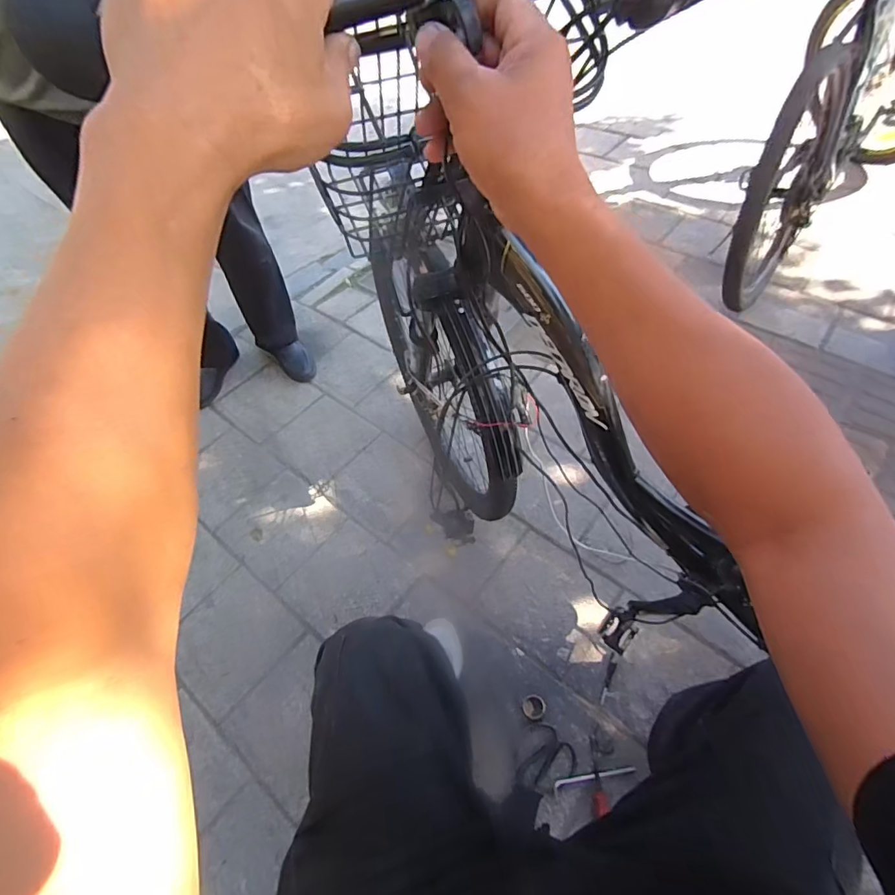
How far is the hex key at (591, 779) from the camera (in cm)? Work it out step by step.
Edges: (553, 786), (634, 766)
Real size ≈ 15.7 cm
Apparent size = √((634 − 553)² + (786 − 766)²) = 83 px
Focal length ≈ 490 px
Depth = focal length × real size / apparent size = 490 × 15.7 / 83 = 92.7 cm
